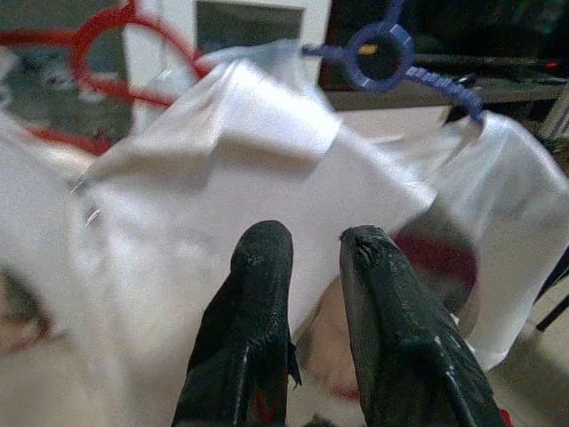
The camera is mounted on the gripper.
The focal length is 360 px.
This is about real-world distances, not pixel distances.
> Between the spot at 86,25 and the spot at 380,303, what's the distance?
21.5 cm
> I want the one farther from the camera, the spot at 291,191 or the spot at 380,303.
the spot at 291,191
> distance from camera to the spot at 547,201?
29.2 cm
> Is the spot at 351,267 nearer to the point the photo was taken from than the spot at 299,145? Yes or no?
yes
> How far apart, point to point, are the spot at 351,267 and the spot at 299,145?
9.2 cm
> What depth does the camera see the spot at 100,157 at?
20.7 cm
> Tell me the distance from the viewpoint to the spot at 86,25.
19.4 cm
